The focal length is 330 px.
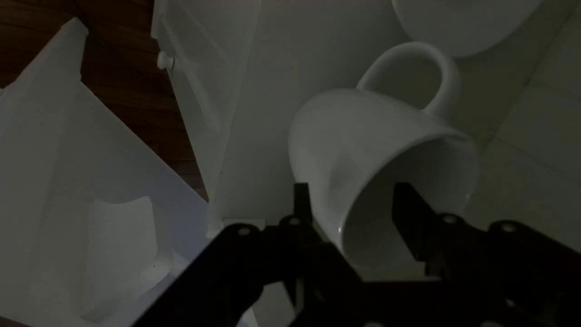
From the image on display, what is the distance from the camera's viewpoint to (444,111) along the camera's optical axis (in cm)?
17.9

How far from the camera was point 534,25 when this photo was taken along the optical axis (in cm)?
28.9

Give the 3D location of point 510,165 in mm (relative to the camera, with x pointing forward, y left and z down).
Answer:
(343, -224, 0)

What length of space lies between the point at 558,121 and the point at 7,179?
48.4cm

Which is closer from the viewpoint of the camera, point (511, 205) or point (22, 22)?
point (511, 205)

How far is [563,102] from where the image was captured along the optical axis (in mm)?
301

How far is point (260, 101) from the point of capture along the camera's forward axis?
231mm

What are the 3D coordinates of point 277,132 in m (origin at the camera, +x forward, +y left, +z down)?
(0.248, 0.012, -0.025)

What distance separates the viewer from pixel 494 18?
0.843 feet

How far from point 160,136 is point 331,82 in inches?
37.96

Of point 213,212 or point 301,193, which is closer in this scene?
point 301,193

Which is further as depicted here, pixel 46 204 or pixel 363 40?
pixel 46 204

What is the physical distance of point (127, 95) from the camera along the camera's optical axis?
983 millimetres

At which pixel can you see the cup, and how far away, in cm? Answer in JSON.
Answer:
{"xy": [363, 141], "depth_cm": 17.1}

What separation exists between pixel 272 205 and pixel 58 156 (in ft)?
0.851

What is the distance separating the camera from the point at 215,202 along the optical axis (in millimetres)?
265

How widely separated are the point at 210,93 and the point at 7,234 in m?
0.207

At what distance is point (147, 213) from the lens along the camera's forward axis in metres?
0.309
